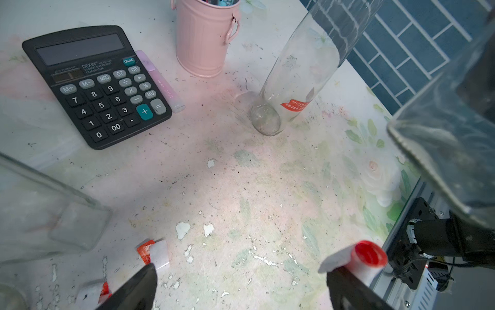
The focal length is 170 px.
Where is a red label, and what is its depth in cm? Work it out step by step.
Pixel: (294, 106)
Edges: (282, 103), (305, 107)
Span in the image = sqrt((305 - 282)**2 + (107 - 103)**2) = 23 px
Physical span ~ 3.6 cm
Distance from the camera = focal length * physical span / span in the image = 170 * 3.6 / 23 = 26.6 cm
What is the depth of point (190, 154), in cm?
27.3
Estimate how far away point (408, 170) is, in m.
0.446
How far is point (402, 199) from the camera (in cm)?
40.3
